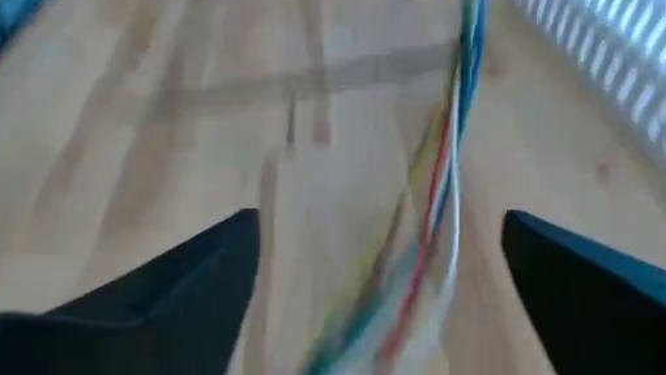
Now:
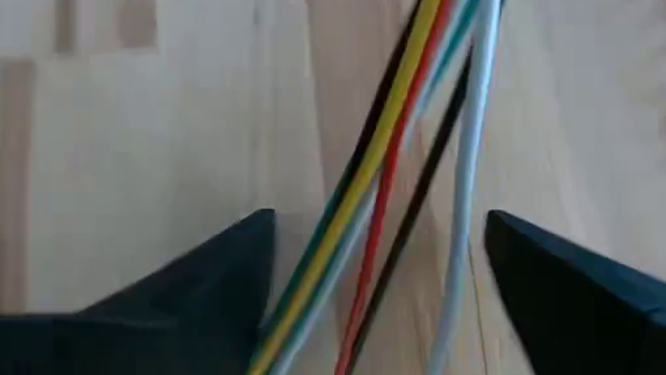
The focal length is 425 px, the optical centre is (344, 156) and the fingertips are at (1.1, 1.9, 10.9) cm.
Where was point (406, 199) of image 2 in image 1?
[439, 202]
